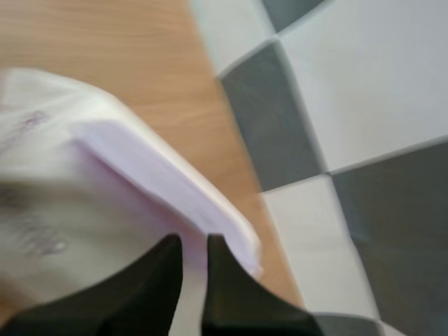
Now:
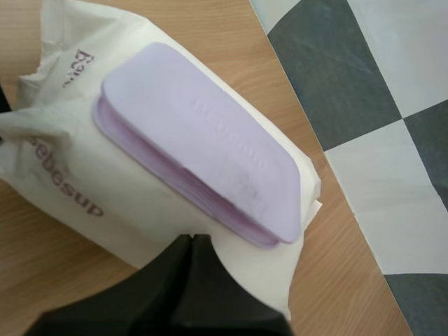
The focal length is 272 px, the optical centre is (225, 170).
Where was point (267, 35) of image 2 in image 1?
[219, 79]
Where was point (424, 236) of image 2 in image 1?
[342, 281]
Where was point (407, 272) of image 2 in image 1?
[327, 313]
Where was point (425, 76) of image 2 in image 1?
[347, 141]
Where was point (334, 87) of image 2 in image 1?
[275, 136]
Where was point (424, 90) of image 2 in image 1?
[347, 153]
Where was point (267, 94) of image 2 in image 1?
[212, 137]
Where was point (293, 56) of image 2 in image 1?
[242, 102]
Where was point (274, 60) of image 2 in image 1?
[224, 104]
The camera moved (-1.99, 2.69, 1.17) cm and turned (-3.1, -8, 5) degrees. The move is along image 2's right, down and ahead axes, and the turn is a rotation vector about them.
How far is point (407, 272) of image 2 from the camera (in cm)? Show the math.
Same point in image 1: (327, 313)
Lens distortion: small
With the camera's turn undone = (327, 313) rotated by (3.1, 8, -5) degrees = (382, 292)
Shift in x = 382 - 407 = -25 px
Pixels from centre = 382 - 225 = 157 px
Depth = (focal length · move right - pixels from centre · move ahead) / shift = (272 · (-1.99) - 157 · 1.17) / (-25) = (-541.28 - 183.69) / (-25) = -724.97 / (-25) = 29.0 cm
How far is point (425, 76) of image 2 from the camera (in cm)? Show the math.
Same point in image 1: (347, 141)
Lens distortion: small
With the camera's turn undone = (347, 141) rotated by (3.1, 8, -5) degrees = (393, 110)
Shift in y = 110 - 76 = 34 px
Pixels from centre = 110 - 170 = -60 px
Depth = (focal length · move down - pixels from centre · move ahead) / shift = (272 · 2.69 - (-60) · 1.17) / 34 = (731.68 - (-70.2)) / 34 = 801.88 / 34 = 23.6 cm
